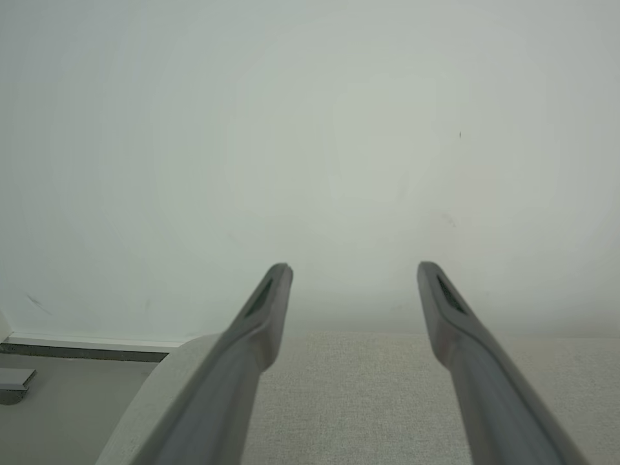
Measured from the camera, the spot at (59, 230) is 581 millimetres away.
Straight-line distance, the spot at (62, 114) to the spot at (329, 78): 405 millimetres.
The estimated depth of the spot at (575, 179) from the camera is 441 millimetres.
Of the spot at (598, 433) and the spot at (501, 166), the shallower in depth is the spot at (598, 433).
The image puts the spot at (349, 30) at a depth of 406 millimetres.
